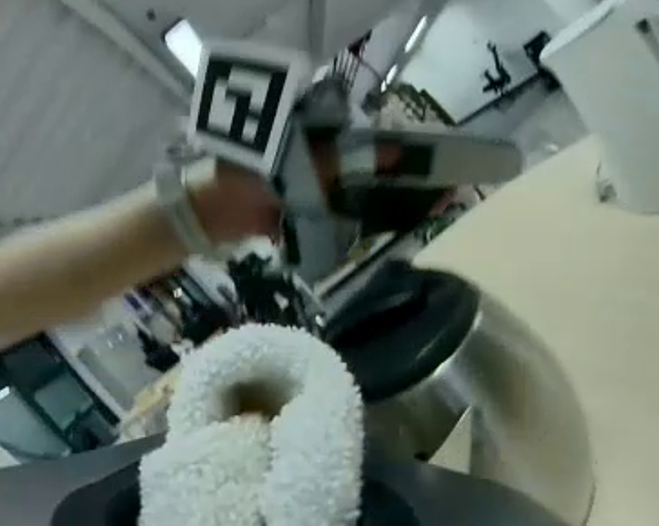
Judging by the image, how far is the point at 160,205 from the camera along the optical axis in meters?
0.17

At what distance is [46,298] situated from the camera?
0.14 meters

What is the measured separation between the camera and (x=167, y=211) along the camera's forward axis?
0.558 feet

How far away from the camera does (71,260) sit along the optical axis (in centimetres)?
14.8

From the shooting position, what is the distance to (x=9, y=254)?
0.12 meters

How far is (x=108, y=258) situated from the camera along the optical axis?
0.531 feet

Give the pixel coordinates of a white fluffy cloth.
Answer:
[258,463]

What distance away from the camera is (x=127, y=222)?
0.540 feet

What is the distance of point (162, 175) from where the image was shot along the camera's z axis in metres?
0.17
